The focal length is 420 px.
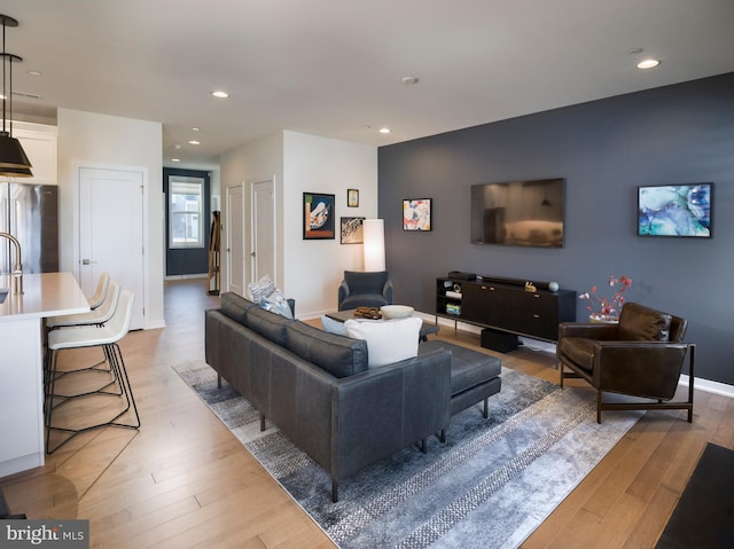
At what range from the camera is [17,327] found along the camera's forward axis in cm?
236

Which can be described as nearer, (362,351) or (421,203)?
(362,351)

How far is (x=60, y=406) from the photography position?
327 cm

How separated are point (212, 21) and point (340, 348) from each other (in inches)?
92.3

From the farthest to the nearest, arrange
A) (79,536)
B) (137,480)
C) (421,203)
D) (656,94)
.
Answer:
(421,203) → (656,94) → (137,480) → (79,536)

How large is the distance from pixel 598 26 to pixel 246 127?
176 inches

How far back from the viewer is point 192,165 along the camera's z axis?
987 centimetres

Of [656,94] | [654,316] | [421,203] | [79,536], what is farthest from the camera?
[421,203]

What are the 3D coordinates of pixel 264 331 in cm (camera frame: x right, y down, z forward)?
(-71, 40, 288)

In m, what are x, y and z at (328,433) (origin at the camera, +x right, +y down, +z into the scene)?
(-0.20, 0.81, 2.12)

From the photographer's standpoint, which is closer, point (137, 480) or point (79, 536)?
point (79, 536)

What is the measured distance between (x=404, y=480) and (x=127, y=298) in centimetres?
227

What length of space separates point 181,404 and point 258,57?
9.45 feet

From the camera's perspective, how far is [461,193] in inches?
231

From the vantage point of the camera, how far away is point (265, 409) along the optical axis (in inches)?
109

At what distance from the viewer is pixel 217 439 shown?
284 cm

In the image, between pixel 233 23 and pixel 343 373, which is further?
pixel 233 23

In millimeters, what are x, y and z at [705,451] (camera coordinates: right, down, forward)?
(1563, 814, 1917)

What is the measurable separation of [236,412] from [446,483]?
1705mm

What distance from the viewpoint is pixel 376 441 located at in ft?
7.38

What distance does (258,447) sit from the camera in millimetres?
2732

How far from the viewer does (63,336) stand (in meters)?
2.95

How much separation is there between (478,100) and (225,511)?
4.29 m
